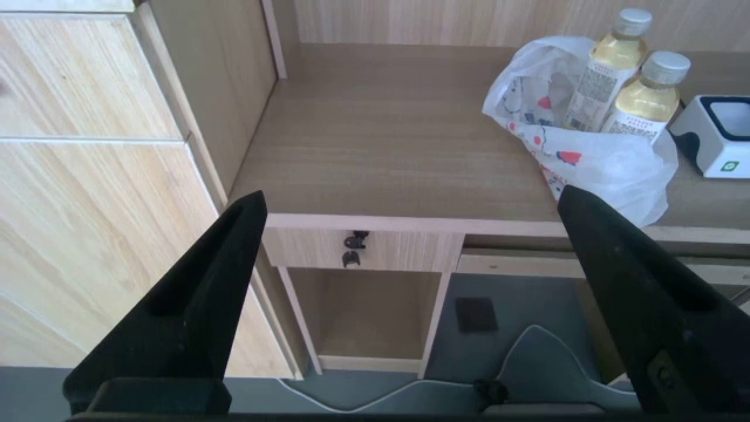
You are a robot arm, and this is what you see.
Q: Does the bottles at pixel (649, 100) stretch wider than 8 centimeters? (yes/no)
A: No.
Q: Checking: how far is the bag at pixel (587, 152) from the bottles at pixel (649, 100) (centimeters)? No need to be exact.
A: 8 centimeters.
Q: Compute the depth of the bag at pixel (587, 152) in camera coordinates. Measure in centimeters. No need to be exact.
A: 43 centimeters.
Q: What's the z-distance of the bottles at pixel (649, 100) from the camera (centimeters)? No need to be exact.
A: 41 centimeters.
